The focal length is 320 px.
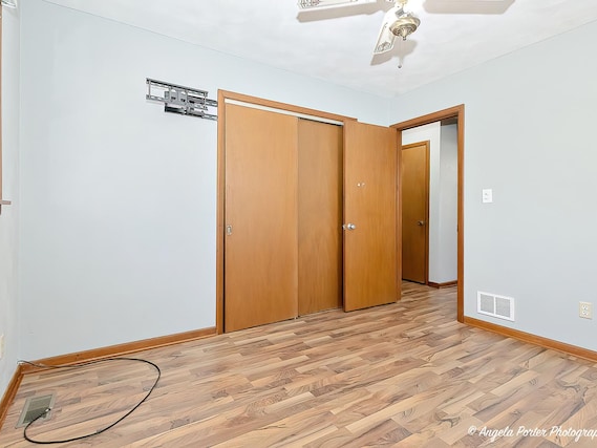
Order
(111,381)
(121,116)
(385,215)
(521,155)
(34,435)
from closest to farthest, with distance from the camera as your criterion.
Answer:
1. (34,435)
2. (111,381)
3. (121,116)
4. (521,155)
5. (385,215)

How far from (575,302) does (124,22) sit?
405cm

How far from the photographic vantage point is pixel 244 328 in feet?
9.66

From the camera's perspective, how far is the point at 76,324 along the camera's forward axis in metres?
2.19

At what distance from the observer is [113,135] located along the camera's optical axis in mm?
2312

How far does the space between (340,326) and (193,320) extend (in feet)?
4.49

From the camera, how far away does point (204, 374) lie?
2099mm

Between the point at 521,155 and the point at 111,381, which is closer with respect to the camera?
the point at 111,381

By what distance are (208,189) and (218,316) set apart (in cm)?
113

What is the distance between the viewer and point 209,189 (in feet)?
9.00

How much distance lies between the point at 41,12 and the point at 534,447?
375 cm

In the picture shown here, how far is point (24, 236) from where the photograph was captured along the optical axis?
202 cm

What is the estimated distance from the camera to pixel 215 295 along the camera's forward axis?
2793 mm

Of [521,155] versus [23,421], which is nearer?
[23,421]

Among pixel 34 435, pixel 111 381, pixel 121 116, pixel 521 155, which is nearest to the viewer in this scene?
pixel 34 435

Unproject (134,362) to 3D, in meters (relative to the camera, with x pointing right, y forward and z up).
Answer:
(-1.19, 2.24, -1.00)

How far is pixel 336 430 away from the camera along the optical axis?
156 cm

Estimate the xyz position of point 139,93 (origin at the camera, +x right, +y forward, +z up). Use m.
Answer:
(-1.24, 2.40, 1.01)

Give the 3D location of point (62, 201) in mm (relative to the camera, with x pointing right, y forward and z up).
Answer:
(-1644, 2134, 153)

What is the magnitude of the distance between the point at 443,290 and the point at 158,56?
4459mm

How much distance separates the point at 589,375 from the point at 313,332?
6.36 ft

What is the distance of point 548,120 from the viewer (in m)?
2.67

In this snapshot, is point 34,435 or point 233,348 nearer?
point 34,435
